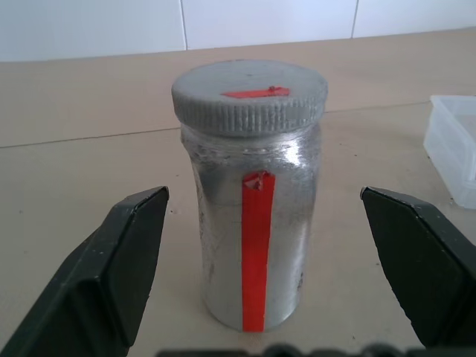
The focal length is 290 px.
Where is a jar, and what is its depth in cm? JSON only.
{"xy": [251, 216], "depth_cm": 9.6}
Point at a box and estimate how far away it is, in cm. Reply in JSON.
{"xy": [453, 148], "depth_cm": 20.6}
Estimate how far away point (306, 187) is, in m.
0.099
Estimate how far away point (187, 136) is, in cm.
9.3
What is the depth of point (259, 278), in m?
0.114
